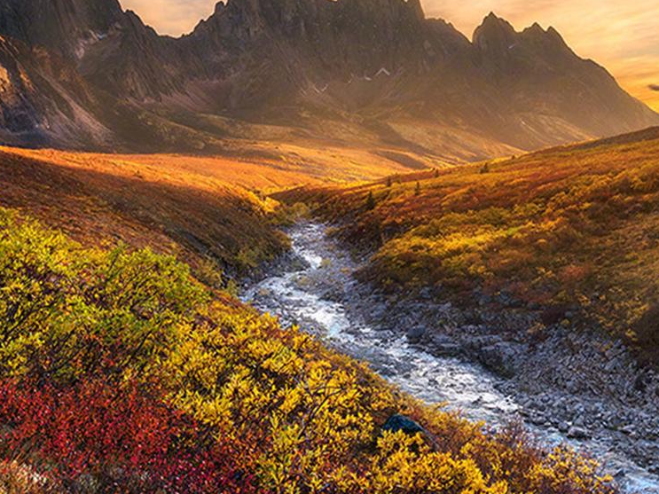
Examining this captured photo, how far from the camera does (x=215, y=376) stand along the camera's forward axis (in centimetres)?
869

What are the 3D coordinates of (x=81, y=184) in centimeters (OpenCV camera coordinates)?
(-1778, -464, 3977)

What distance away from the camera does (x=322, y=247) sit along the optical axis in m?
47.0

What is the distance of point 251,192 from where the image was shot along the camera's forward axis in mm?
73431

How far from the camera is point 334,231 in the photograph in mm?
52152

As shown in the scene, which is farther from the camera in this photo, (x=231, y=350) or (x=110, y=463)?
(x=231, y=350)

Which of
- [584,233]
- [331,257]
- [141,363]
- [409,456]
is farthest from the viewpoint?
[331,257]

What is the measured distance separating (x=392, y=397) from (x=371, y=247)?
27966 millimetres

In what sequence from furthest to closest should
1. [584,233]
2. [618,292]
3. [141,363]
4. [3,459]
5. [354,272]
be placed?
[354,272] > [584,233] > [618,292] > [141,363] > [3,459]

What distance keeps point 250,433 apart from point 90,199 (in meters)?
33.1

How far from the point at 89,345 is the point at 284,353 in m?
3.20

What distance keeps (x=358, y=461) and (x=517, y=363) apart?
14.1 metres

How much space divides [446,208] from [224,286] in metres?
21.7

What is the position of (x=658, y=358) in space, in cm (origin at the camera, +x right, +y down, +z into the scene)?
(1184, 402, 1718)

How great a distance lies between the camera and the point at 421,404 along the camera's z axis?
15756 millimetres

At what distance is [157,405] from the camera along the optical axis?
7.98 m

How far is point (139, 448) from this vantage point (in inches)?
268

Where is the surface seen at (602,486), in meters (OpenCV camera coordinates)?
(6.26, 5.45, 11.19)

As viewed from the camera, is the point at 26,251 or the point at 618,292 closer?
the point at 26,251

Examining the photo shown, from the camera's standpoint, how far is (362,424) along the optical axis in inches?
370

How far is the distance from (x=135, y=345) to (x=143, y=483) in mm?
3568

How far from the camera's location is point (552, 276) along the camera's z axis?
24.6m

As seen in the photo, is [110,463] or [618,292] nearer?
[110,463]
